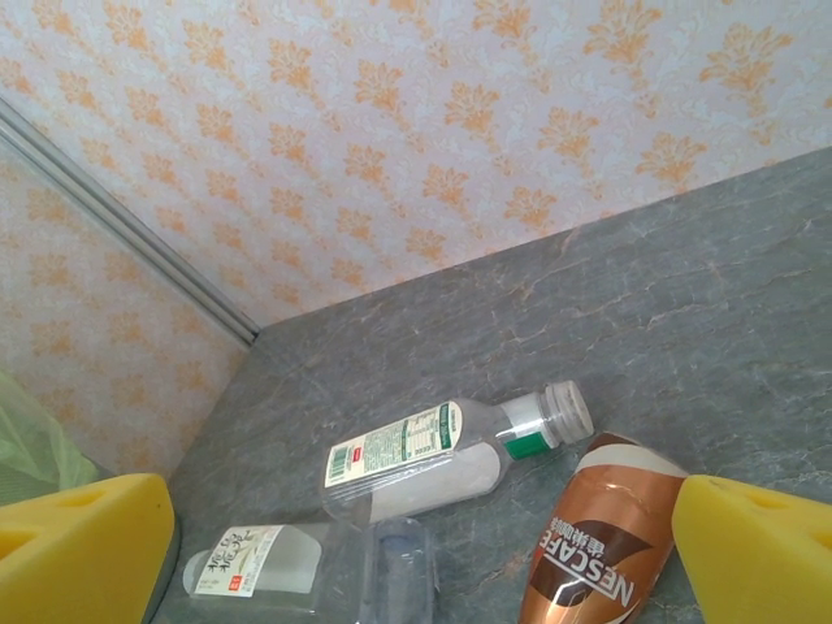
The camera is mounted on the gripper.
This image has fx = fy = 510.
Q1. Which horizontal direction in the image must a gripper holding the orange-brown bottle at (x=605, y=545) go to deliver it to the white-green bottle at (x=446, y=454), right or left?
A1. left

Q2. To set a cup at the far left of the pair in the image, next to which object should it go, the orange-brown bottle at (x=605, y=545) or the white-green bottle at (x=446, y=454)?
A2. the white-green bottle

